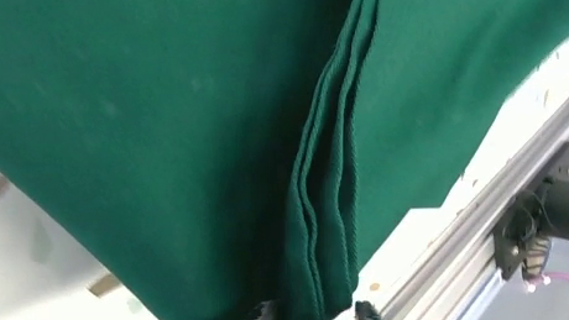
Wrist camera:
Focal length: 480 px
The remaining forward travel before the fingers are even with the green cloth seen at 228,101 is 2.8 in.
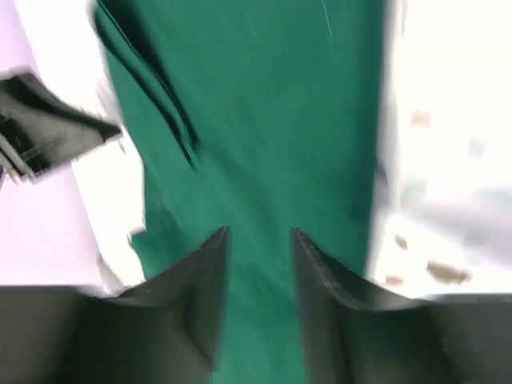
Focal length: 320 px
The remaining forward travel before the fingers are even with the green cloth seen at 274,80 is 3.3 in.
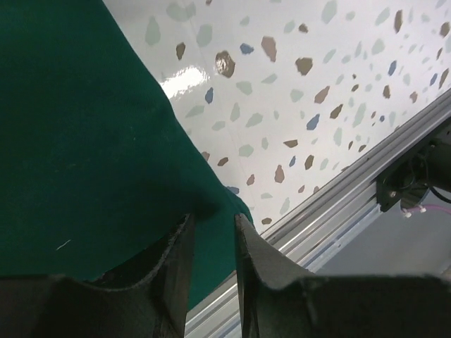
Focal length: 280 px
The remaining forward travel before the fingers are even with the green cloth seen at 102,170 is 0.4 in.
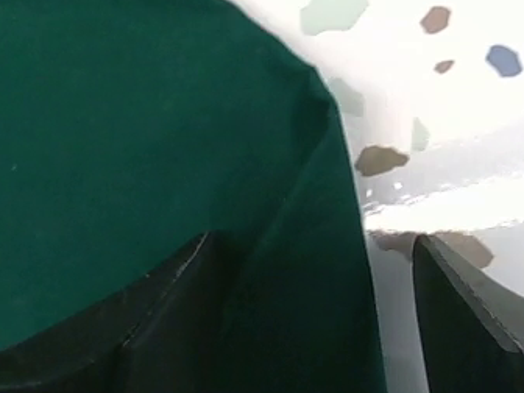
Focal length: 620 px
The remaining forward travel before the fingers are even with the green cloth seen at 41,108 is 1.0 in.
